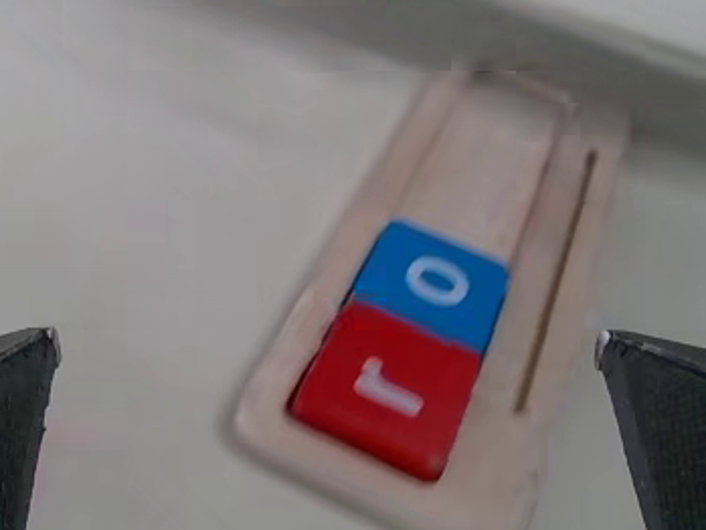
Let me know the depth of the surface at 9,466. 0.081 m from the camera.
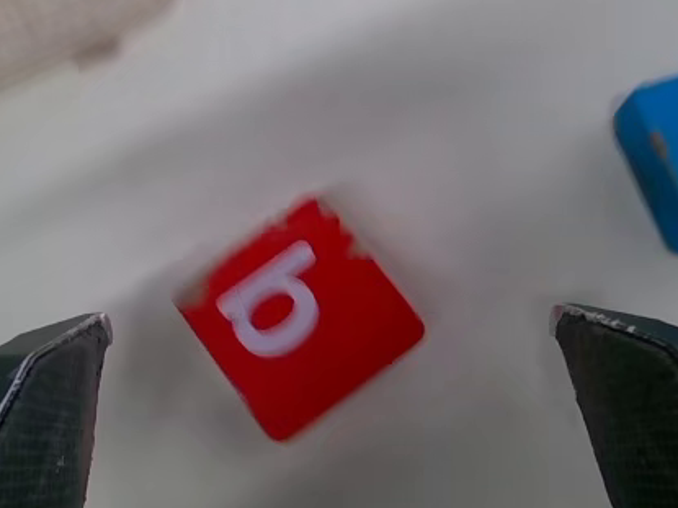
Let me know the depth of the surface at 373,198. 0.122 m from the camera.
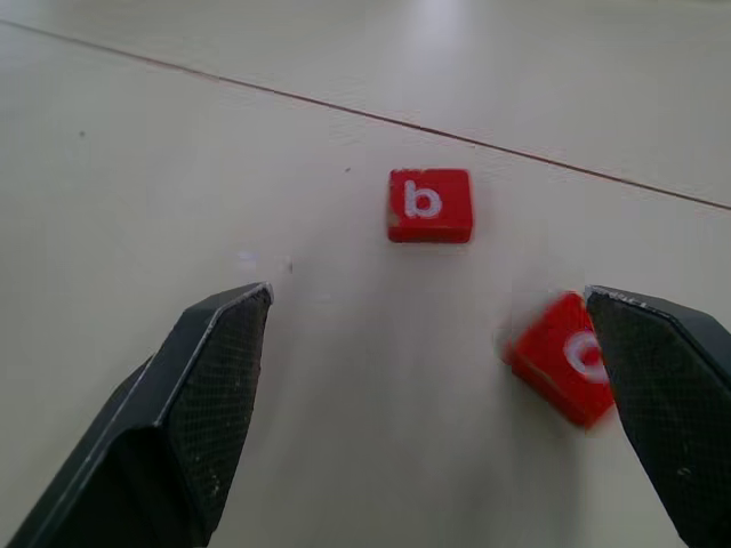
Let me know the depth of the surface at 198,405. 0.064 m from the camera.
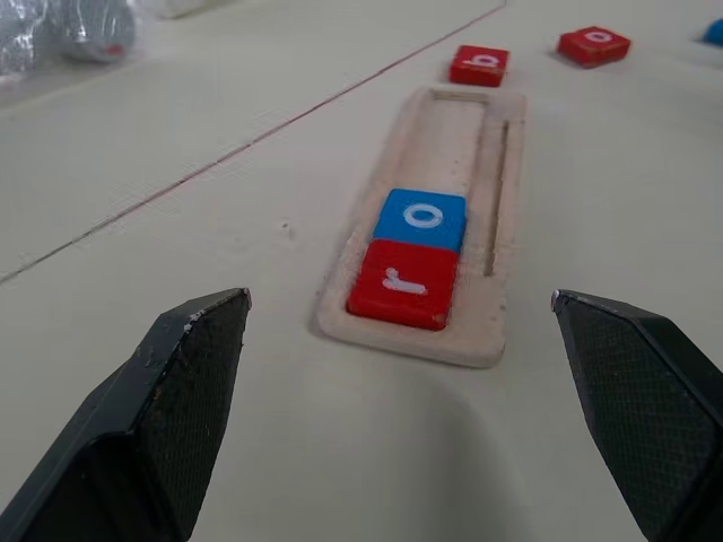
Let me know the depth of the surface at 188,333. 0.071 m from the camera.
